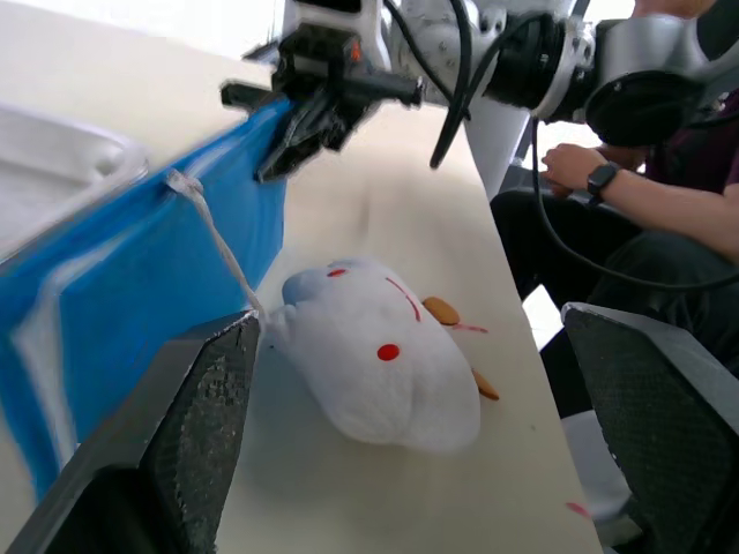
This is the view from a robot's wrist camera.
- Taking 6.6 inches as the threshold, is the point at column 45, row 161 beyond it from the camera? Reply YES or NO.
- YES
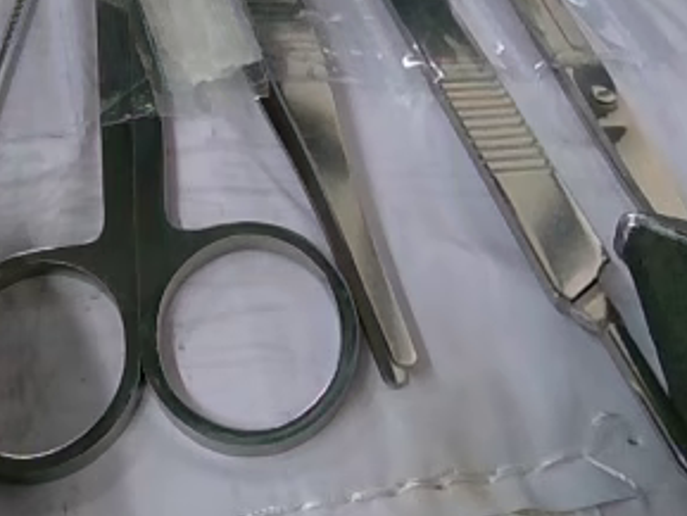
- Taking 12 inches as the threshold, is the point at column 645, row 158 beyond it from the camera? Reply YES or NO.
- NO
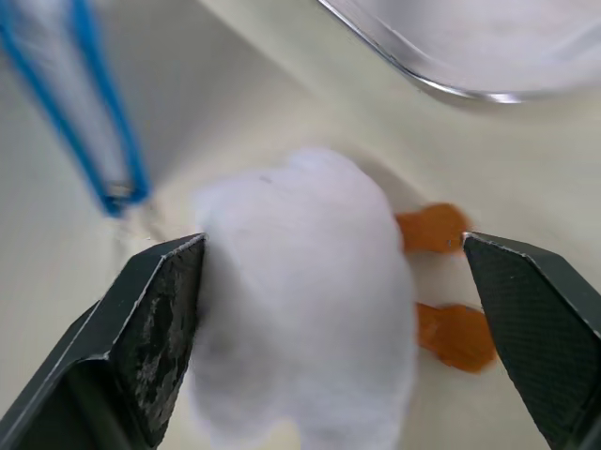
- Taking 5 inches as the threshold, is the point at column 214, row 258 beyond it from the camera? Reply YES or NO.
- NO
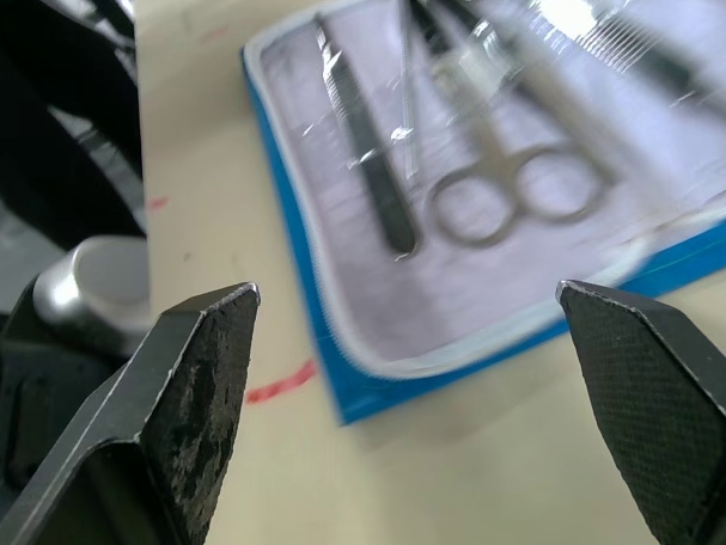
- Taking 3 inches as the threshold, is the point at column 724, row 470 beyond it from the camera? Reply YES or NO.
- NO
